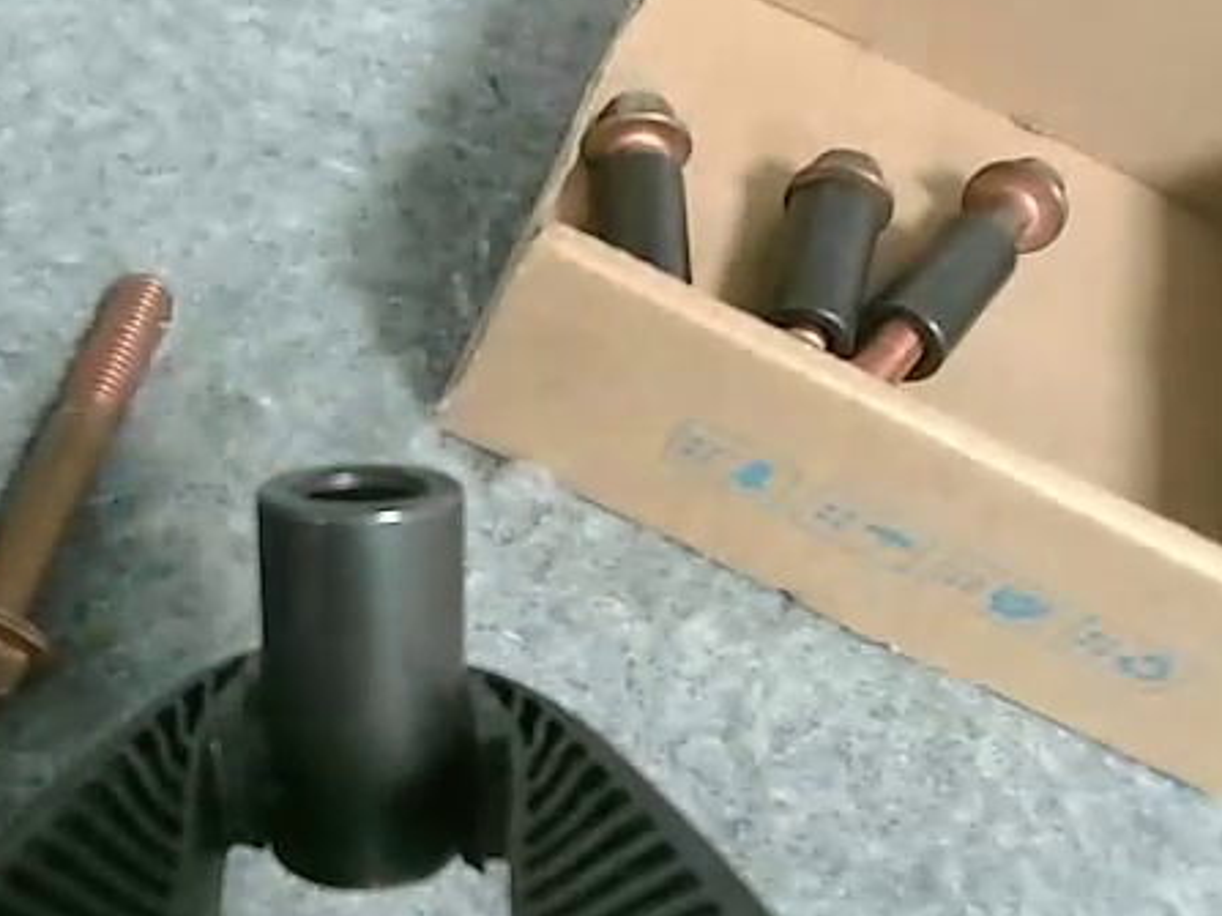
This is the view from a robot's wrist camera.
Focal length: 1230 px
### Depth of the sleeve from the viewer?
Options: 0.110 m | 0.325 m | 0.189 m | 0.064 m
0.110 m

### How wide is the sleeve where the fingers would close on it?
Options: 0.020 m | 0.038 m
0.020 m

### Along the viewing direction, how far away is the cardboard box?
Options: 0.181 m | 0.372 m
0.181 m

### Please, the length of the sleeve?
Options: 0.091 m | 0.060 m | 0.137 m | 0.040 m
0.040 m

